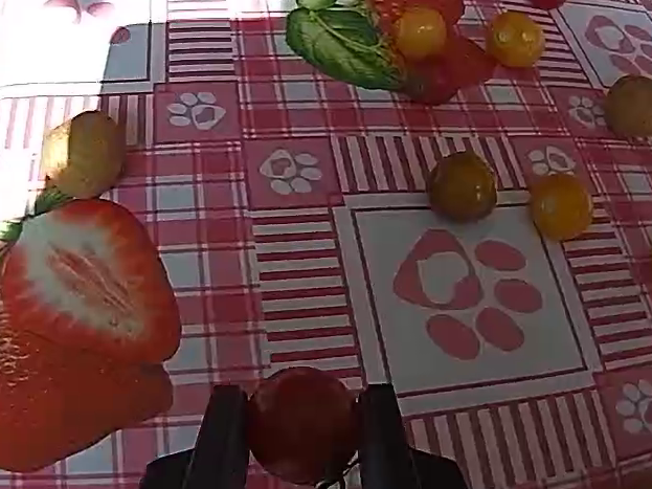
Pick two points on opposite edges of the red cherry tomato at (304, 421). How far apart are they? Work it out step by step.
True span ≈ 2.2 cm
Opposite edges: (284, 480), (322, 370)
Span in the image = √((322 − 284)² + (480 − 370)²) = 116 px
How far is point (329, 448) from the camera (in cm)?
11.0
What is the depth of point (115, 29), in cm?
23.6
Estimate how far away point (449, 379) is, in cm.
17.6
